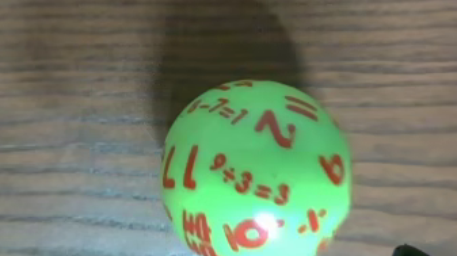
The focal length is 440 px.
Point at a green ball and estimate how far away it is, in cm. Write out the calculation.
Location: (256, 160)
Edge pixels: (160, 176), (350, 176)
Size in pixels = 350 − 160 = 190 px
Actual size ≈ 5.9 cm
Depth = focal length × actual size / size in pixels = 440 × 5.9 / 190 = 13.7 cm
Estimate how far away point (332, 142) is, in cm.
13.2
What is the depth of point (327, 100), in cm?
18.8
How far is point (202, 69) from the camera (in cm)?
18.5
